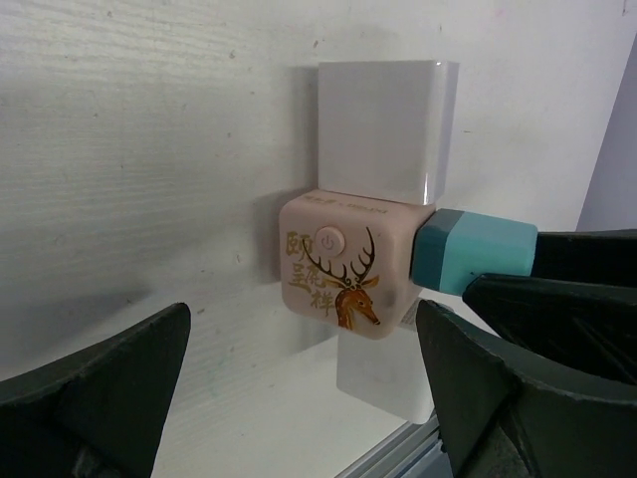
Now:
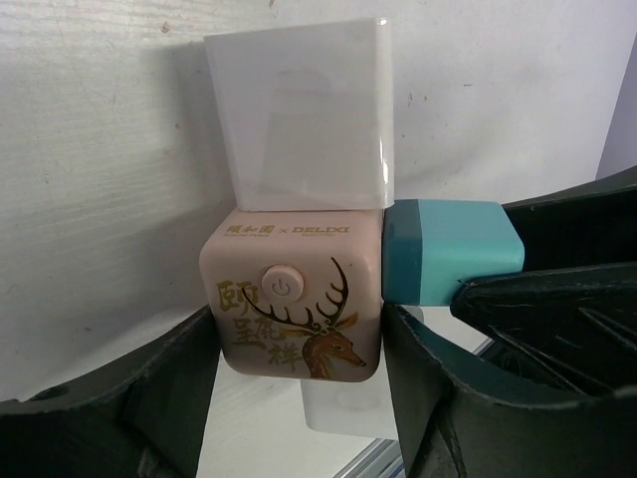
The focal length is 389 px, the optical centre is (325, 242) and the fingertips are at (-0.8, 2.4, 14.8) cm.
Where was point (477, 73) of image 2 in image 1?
[475, 122]
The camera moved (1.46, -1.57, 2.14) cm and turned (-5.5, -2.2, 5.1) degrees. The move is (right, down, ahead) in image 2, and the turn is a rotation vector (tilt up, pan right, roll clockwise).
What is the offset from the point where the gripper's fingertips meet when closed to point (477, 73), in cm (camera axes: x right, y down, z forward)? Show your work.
Same point in image 1: (475, 122)
Lens distortion: small, but there's too little parallax to triangulate reliably
Depth by eye ≈ 25.7 cm
Right of the camera ≈ 10.2 cm
Down from the camera ≈ -11.3 cm
From the fingertips = (right, down, depth) - fingertips = (10.2, -11.3, 25.7) - (-0.8, 2.4, 14.8) = (11.0, -13.7, 10.9) cm
If I closed now, would that point be between the fingertips? no
